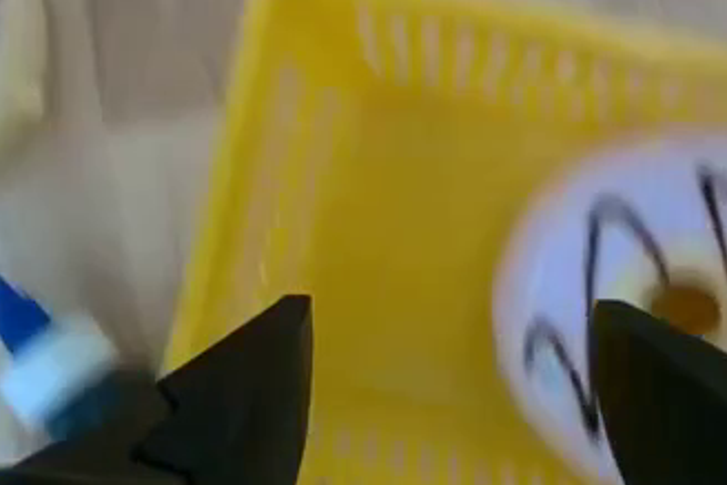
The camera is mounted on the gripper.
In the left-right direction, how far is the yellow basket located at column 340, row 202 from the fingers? left: 2.3 cm
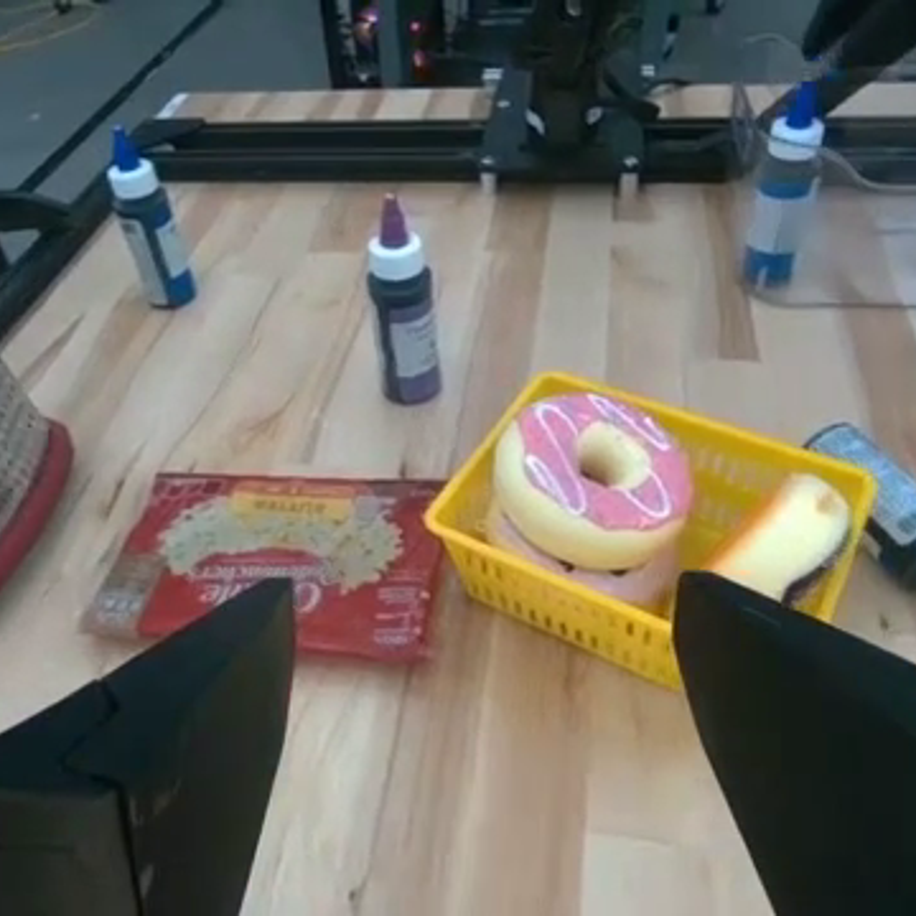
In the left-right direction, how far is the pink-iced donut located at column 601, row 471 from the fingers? right: 6.6 cm
